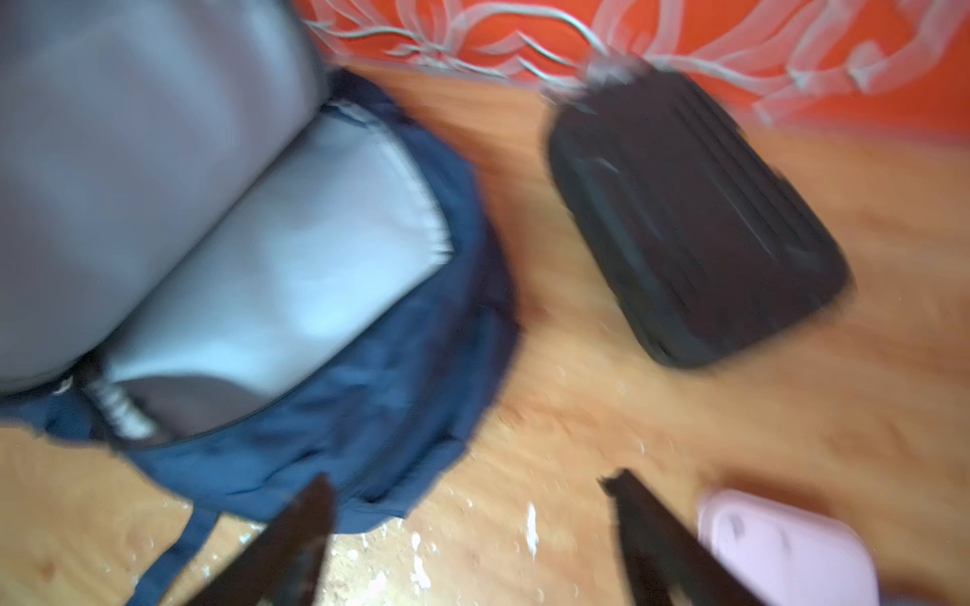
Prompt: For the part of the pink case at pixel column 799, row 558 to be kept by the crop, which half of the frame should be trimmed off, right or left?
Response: left

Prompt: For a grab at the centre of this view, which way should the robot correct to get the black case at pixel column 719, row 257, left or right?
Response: right

